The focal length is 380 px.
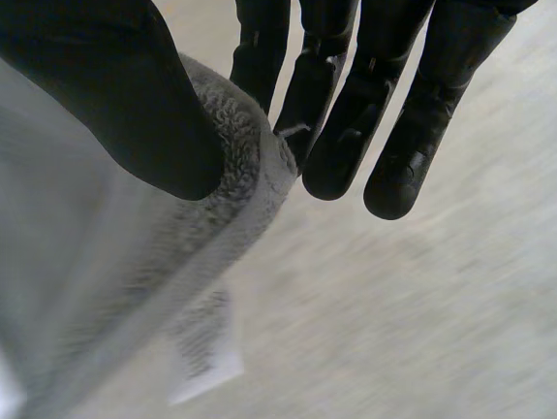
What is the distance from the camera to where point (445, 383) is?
49.6 cm

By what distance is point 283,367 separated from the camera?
0.513 m

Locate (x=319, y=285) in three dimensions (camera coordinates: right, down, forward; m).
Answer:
(0.058, 0.109, 0.549)

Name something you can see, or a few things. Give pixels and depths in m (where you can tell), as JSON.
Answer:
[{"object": "towel", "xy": [110, 271]}, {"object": "white care label", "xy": [203, 353], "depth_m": 0.524}]

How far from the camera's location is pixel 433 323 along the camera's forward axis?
0.523 metres

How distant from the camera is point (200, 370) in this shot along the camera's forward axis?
0.516 metres

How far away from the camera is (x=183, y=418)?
496 millimetres

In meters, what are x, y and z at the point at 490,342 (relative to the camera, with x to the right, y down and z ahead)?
(0.283, 0.178, 0.510)

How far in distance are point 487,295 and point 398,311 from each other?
12.7cm

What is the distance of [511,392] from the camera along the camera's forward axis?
0.489 meters

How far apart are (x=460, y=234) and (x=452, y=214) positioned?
31 millimetres

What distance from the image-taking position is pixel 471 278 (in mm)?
541

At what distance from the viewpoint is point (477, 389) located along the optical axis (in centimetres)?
49.2

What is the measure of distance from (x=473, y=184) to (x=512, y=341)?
0.229 meters

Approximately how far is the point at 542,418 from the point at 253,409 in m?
0.363
